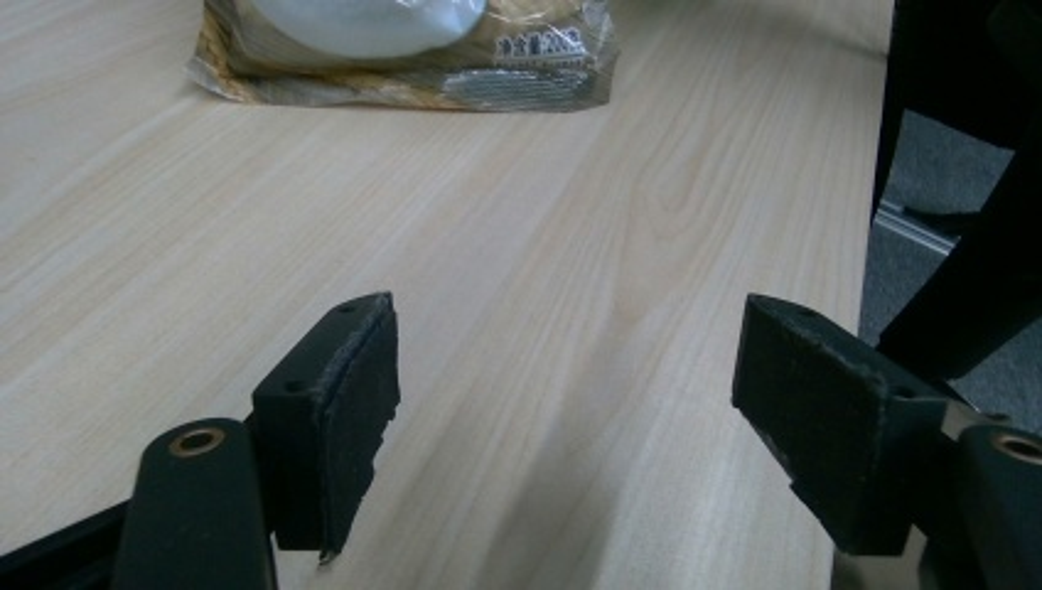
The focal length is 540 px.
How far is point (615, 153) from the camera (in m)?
0.196
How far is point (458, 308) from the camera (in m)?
0.150
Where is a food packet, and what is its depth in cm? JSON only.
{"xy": [414, 55], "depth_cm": 18.6}
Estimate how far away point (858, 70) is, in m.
0.261
